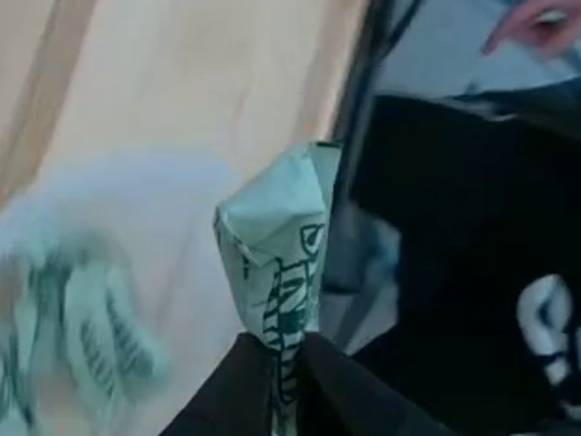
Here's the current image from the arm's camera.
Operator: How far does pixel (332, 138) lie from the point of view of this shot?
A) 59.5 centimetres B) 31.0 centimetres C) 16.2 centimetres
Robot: B)
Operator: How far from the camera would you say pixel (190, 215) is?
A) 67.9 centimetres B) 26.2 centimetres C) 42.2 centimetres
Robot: B)
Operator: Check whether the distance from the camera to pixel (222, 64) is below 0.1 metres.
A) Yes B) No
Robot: B)
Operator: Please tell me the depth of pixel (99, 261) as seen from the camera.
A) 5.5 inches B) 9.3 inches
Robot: B)
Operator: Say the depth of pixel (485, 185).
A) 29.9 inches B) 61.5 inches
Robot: A)
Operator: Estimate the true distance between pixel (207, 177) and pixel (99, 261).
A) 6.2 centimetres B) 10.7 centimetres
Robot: A)
